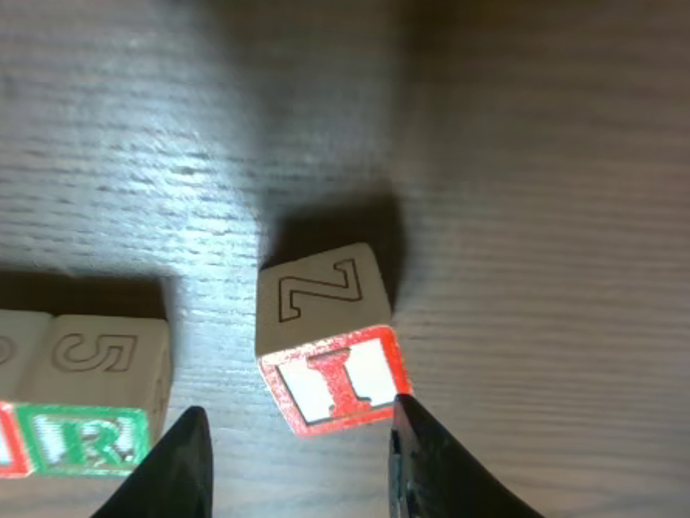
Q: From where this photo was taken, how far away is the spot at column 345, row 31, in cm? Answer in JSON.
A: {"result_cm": 9.8}
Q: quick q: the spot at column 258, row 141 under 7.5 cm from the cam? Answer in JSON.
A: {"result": false}
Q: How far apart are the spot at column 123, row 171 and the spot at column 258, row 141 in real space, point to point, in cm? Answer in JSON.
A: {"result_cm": 3.1}
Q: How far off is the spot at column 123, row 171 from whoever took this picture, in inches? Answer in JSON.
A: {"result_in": 4.2}
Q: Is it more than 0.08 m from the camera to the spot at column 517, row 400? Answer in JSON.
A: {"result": true}
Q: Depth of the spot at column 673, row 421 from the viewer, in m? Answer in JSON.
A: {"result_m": 0.184}
